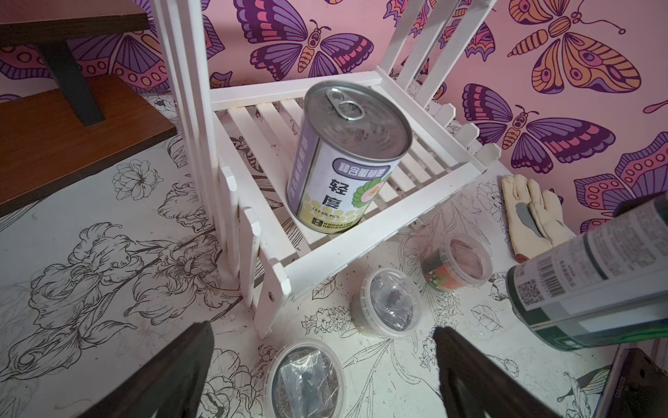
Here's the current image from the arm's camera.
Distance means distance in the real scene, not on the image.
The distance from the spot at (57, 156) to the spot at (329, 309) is 15.0 inches.
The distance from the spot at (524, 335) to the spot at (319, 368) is 13.4 inches.
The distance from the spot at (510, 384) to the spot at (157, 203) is 14.3 inches.
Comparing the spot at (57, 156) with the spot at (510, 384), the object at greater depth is the spot at (57, 156).
